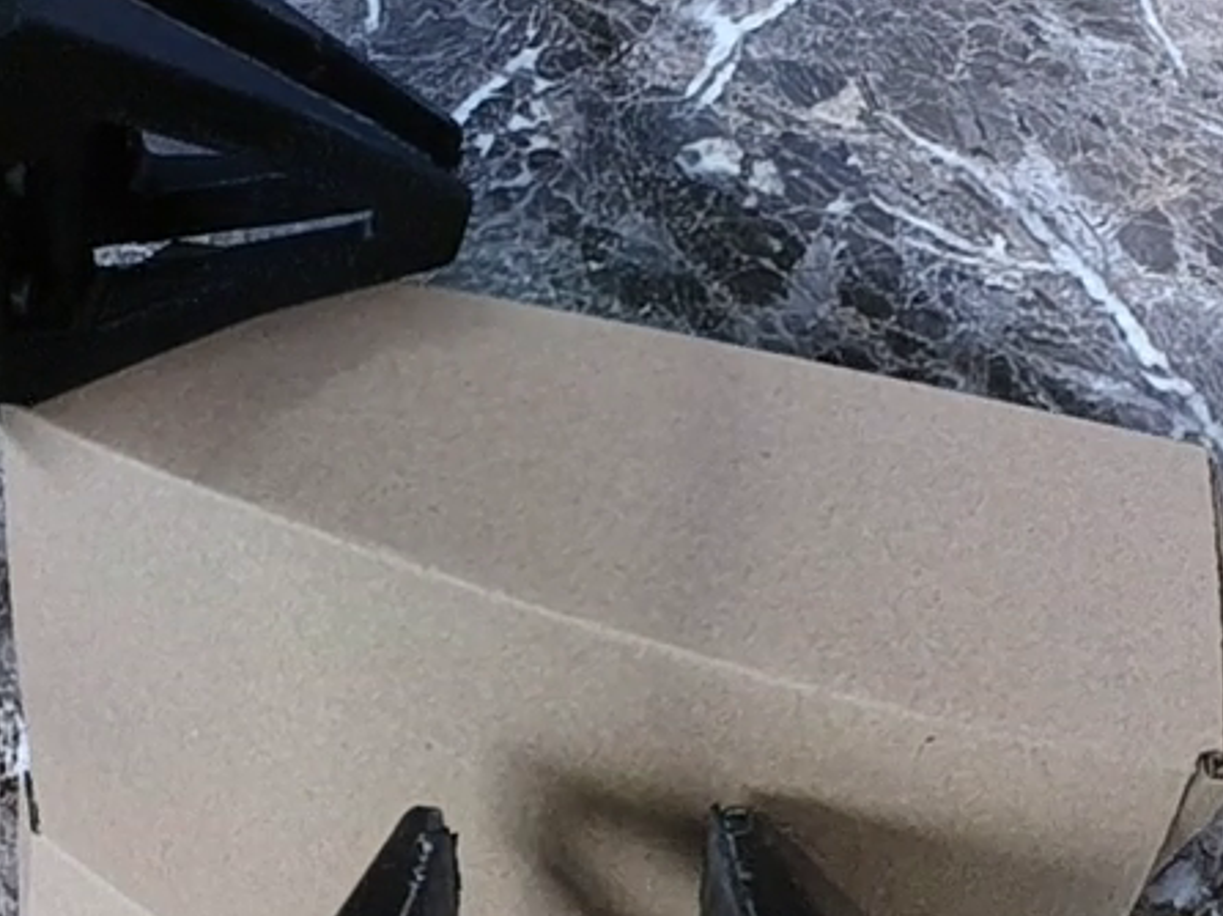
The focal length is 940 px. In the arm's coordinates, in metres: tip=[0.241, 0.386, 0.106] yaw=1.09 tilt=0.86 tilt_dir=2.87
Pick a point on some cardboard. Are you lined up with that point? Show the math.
Cardboard: at (568, 582)
Going straight down, the gripper lands at: (591, 843)
Gap right in the image ≈ 0.000 m
Gap up in the image ≈ 0.030 m
Image right, in the arm's axes = (cos(yaw), sin(yaw)) = (cos(1.09), sin(1.09)) = (0.462, 0.887)
Image up, in the arm's axes = (-sin(yaw), cos(yaw)) = (-0.887, 0.462)
Move = gap right × image right + gap up × image up = 0.000 × (0.462, 0.887) + 0.030 × (-0.887, 0.462) = (-0.027, 0.014) m
Target = tip + move = (0.241, 0.386) + (-0.027, 0.014) = (0.214, 0.400) m
Length of the move = √((-0.027)² + 0.014²) = 0.030 m
Lined up (within 0.02 m)? 0.030 ≥ 0.02, so no
